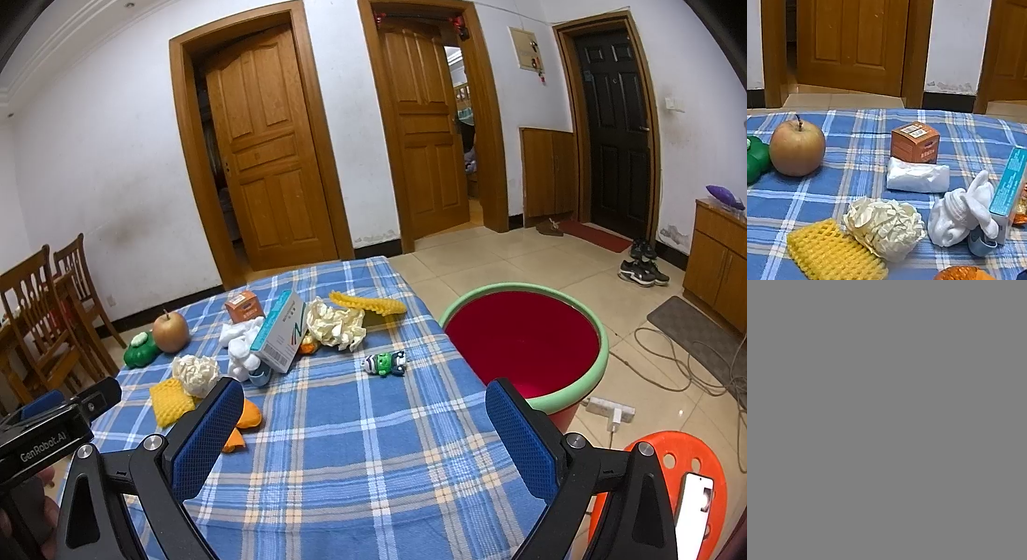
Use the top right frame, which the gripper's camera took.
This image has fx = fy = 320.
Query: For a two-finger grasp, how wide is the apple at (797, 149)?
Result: ~0.065 metres
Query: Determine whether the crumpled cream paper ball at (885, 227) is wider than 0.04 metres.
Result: yes
